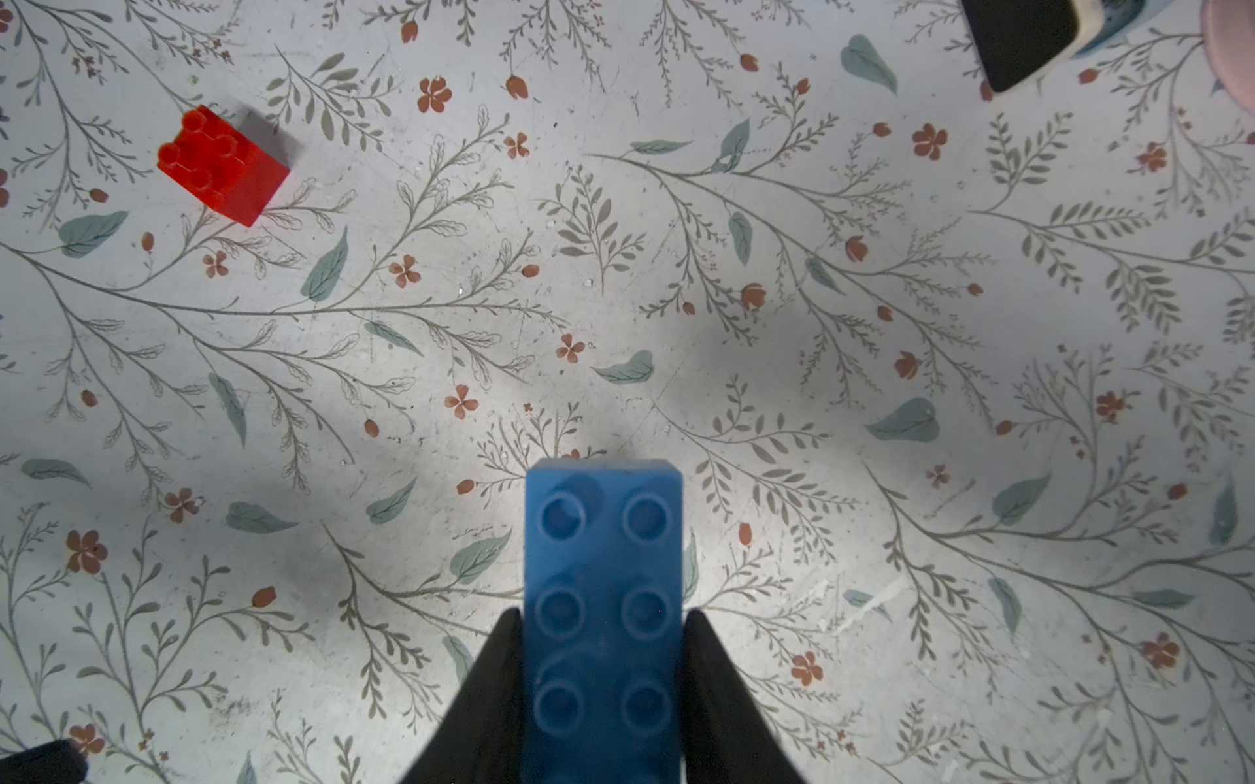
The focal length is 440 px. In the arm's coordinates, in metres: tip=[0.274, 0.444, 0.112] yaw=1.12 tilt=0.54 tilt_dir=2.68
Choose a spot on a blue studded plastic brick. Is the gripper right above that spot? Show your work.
Blue studded plastic brick: at (603, 548)
Spot straight below the gripper: (611, 634)
Gap right in the image ≈ -0.002 m
Gap up in the image ≈ 0.022 m
Image right, in the arm's axes = (cos(yaw), sin(yaw)) = (cos(1.12), sin(1.12)) = (0.436, 0.900)
Image up, in the arm's axes = (-sin(yaw), cos(yaw)) = (-0.900, 0.436)
Move = gap right × image right + gap up × image up = -0.002 × (0.436, 0.900) + 0.022 × (-0.900, 0.436) = (-0.021, 0.008) m
New position = tip + move = (0.274, 0.444) + (-0.021, 0.008) = (0.253, 0.452) m
Distance to move = √((-0.021)² + 0.008²) = 0.022 m
Lined up (within 0.02 m)? 0.022 ≥ 0.02, so no
